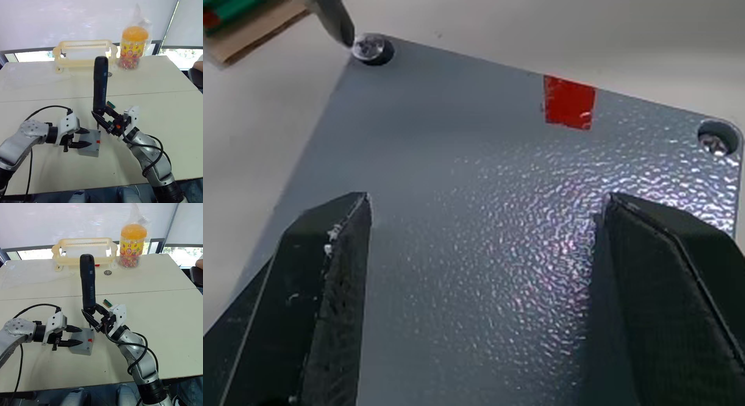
So is the corner screw at <374, 50> further from the camera than 21 centimetres, would you say?
no

Say the depth of the lid at <508, 259>. (Unit: cm)
Roughly 9.8 centimetres.

Check which of point <396, 303> and point <275, 51> is farther from the camera.
That's point <275, 51>.

What's the camera depth reading for point <595, 363>, in cm?
That's 9.2 centimetres.

If you stretched a string from the lid at <508, 259> straight to the corner screw at <374, 50>, how long would it be, in cm?
Roughly 5.0 centimetres.

How far does point <459, 262> lie from the point of view of this shot, in cm?
Its depth is about 9.8 centimetres.

Is the gap between the camera and point <522, 133> smaller than 4.7 centimetres?
no

For point <500, 310> and point <498, 23>, whose distance to the camera is larger?
I'd go with point <498, 23>.

